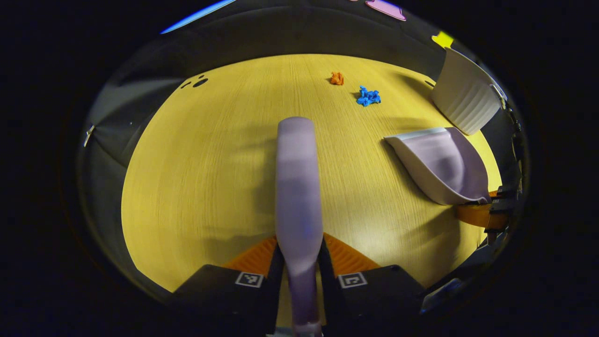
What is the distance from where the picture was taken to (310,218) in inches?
4.19

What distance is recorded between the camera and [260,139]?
19.7 centimetres

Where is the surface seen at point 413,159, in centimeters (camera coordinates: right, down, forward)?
(14.2, -1.6, 14.5)

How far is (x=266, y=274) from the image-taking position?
0.070m

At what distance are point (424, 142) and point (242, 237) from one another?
30.0 centimetres

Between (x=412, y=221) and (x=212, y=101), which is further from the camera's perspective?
(x=212, y=101)

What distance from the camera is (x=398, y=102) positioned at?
235 millimetres

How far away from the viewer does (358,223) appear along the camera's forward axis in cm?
14.6

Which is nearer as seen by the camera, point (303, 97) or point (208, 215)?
point (208, 215)

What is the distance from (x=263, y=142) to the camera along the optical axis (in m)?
0.195

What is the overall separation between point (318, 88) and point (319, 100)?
0.045 m

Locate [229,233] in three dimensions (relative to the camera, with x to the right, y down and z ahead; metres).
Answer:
(-0.079, 0.081, 0.143)

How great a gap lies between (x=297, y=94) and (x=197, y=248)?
1.041ft

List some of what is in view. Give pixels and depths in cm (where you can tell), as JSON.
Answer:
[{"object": "black cloth wall", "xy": [290, 32]}, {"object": "small silver metal clip", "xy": [88, 136]}, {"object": "yellow wood-grain desk", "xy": [210, 164], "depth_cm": 18.3}]

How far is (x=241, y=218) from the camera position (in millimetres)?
151

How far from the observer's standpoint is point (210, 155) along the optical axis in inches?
7.45

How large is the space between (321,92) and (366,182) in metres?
0.202
